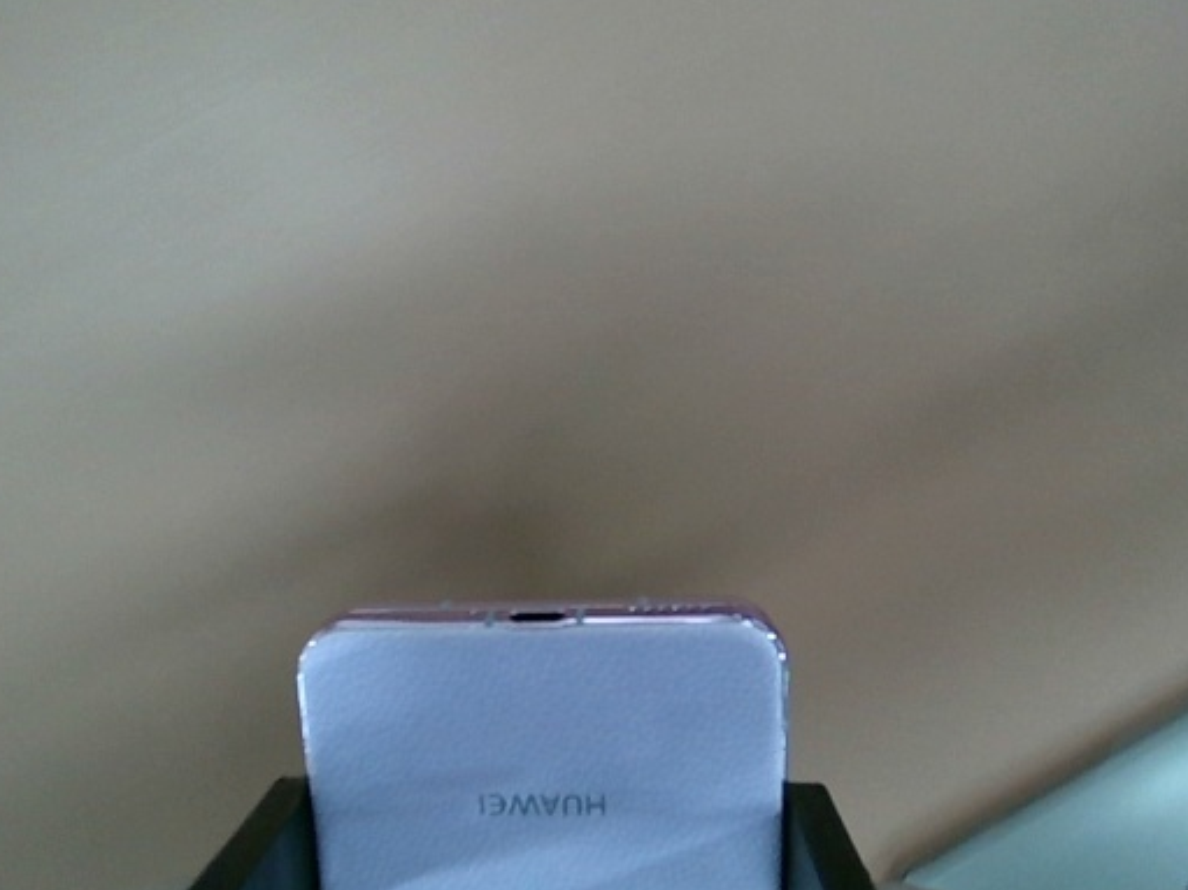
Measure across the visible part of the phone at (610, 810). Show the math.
Actual span ~ 7.1 cm
Opposite edges: (315, 810), (779, 810)
Span in pixels = 779 - 315 = 464 px
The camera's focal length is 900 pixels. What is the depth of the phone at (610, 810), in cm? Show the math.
Depth = focal length * actual span / span in pixels = 900 * 7.1 / 464 = 13.8 cm
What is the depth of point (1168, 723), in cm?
43.7
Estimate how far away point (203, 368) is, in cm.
28.2
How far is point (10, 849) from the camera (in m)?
0.306
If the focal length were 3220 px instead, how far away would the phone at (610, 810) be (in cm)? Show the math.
Depth = focal length * actual span / span in pixels = 3220 * 7.1 / 464 = 49.3 cm
